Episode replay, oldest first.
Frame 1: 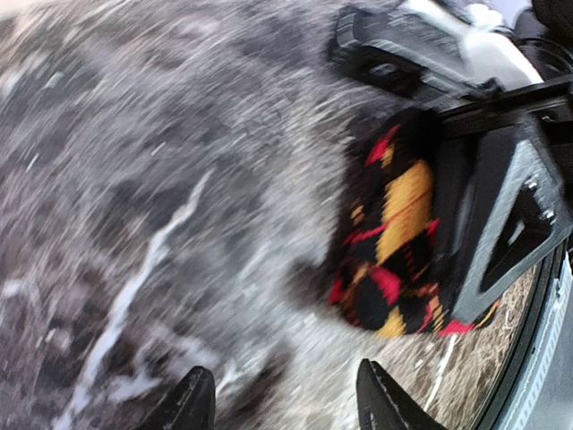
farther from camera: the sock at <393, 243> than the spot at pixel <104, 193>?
yep
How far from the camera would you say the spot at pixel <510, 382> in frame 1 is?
Roughly 0.187 m.
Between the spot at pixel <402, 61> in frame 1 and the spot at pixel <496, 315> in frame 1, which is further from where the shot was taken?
The farther one is the spot at pixel <496, 315> in frame 1.
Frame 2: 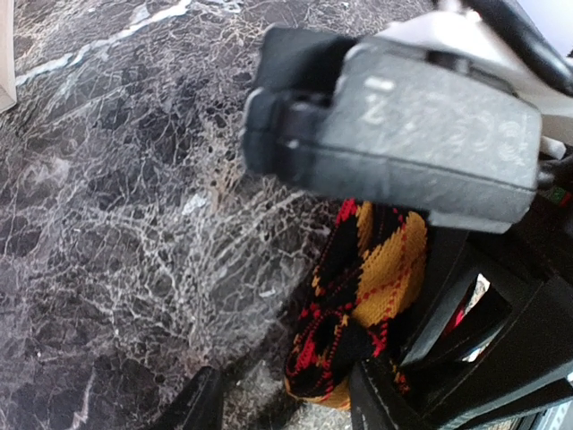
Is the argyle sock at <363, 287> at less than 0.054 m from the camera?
nope
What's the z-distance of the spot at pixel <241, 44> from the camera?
I'd estimate 0.118 m.
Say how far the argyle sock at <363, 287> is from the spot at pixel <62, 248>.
Roughly 0.104 m.
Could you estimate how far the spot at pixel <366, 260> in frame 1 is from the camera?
Looks like 0.119 m.
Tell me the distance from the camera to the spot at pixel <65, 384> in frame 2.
0.079 m.
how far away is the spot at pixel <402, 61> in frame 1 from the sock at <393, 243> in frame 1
Around 0.073 m.
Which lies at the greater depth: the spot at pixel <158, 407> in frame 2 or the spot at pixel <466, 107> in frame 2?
The spot at pixel <158, 407> in frame 2 is more distant.
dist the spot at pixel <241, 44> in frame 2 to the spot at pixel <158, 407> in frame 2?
Around 0.147 m.
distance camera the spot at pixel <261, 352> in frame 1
The camera is 0.112 m from the spot at pixel <261, 352> in frame 1.
